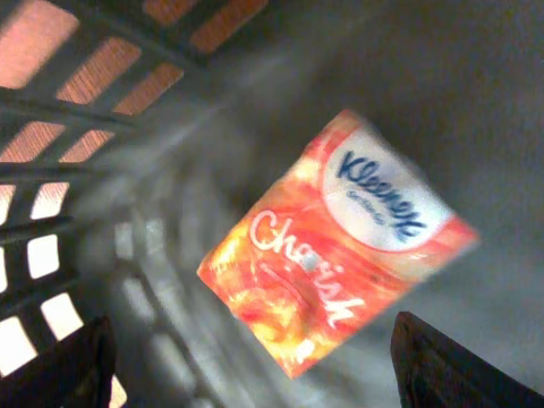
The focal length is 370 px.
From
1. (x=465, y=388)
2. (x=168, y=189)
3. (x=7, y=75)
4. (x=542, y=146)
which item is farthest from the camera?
(x=168, y=189)

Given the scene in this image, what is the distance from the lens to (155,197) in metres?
0.157

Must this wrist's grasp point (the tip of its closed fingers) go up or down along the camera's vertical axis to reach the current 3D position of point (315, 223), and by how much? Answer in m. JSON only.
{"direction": "up", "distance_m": 0.028}

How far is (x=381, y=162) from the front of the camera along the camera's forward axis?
10.1 centimetres

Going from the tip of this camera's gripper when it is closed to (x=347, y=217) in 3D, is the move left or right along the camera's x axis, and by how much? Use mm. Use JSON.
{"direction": "right", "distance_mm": 26}

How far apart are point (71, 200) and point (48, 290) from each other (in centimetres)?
3.9

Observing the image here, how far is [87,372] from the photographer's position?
80 mm

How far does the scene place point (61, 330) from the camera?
146 mm

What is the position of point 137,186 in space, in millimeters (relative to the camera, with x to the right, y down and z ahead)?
(-58, -8, 156)

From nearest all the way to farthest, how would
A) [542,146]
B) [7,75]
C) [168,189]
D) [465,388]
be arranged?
[465,388] → [7,75] → [542,146] → [168,189]

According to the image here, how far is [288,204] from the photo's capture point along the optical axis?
111 millimetres

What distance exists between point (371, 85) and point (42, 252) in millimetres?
143

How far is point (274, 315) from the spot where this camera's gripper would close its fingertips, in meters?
0.025

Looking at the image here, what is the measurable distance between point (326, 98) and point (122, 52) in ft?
0.225

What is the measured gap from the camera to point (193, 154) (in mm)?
149

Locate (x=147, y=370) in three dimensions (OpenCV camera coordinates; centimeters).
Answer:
(-5.7, 7.6, 16.5)

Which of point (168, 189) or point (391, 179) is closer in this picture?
point (391, 179)

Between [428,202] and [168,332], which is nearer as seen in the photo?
[428,202]

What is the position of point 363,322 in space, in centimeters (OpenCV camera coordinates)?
(2.7, 3.5, 11.1)

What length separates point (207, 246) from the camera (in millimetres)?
155

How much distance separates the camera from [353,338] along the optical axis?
5.64 inches

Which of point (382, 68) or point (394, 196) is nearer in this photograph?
point (394, 196)

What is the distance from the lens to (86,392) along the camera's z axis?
0.082 m

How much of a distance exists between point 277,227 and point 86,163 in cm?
8.4

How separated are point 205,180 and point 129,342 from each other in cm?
8.4

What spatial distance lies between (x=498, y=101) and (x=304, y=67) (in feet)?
0.208

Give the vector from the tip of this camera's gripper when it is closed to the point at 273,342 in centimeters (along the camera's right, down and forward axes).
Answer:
(0.6, 1.2, 2.7)
